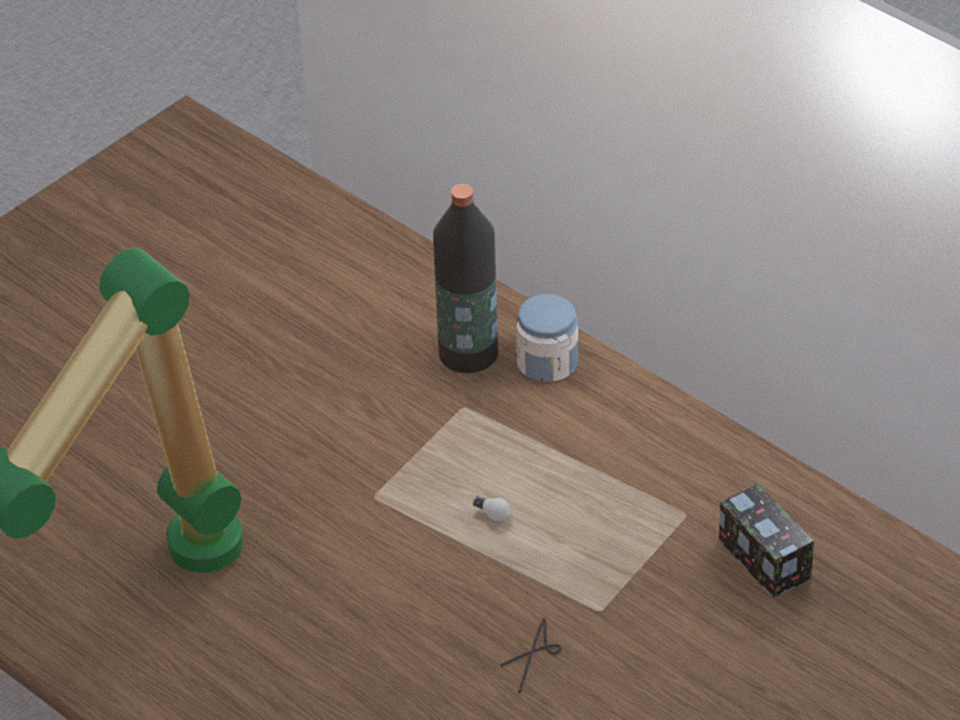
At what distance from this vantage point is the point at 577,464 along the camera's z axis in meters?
4.379

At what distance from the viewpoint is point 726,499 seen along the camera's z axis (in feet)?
13.835

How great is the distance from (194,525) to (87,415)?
39.4cm

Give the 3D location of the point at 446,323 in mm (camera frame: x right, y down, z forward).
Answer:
(-48, -53, 4466)

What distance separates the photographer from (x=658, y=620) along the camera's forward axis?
416.4 cm

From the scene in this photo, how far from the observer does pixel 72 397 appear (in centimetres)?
380.8

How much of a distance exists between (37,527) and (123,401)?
735 mm

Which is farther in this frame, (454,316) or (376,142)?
(376,142)

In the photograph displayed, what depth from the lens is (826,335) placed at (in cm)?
463.0

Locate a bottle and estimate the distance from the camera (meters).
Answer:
(465,285), 4.401 meters

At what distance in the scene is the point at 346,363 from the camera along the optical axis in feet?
14.900

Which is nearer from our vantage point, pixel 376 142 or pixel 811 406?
pixel 811 406

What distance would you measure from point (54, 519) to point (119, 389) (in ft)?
0.877

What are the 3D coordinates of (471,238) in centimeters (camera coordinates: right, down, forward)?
(-1.2, -17.0, 435.5)

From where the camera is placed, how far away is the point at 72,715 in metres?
4.081

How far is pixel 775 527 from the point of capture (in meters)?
4.177

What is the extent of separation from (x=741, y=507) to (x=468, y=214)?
565 millimetres

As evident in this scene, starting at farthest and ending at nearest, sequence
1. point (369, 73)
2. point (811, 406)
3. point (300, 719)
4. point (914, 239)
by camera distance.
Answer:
point (369, 73), point (811, 406), point (914, 239), point (300, 719)
